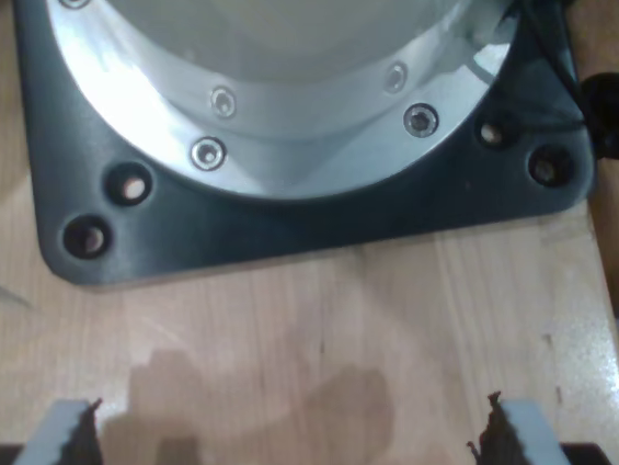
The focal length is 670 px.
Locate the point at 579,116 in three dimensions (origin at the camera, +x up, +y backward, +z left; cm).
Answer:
(3.1, -18.0, -7.2)

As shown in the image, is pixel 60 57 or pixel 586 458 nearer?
pixel 586 458

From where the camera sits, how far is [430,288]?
178mm

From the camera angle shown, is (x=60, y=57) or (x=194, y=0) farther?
(x=60, y=57)

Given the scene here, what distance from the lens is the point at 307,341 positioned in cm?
17.6

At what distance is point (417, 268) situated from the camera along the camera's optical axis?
0.18 m

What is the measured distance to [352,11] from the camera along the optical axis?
11.7 centimetres

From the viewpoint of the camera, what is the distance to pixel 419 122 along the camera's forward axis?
0.17m

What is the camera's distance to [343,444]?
173mm

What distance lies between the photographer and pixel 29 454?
0.366 ft

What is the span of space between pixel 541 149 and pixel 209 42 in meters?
0.10

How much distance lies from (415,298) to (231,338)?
50 mm

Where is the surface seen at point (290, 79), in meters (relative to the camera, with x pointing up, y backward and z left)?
(0.032, -0.139, 0.004)

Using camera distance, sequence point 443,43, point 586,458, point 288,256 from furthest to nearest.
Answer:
1. point 288,256
2. point 443,43
3. point 586,458

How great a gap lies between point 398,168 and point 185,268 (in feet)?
0.20

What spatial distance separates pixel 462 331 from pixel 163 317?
79 mm

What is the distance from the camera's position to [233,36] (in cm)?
12.3

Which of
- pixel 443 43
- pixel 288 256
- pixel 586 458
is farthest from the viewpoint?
pixel 288 256

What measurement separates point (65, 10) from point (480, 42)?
0.10 meters

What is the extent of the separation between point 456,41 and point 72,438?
0.12 metres

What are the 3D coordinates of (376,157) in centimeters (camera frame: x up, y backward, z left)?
(1.9, -16.6, -1.7)

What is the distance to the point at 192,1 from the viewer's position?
0.12m
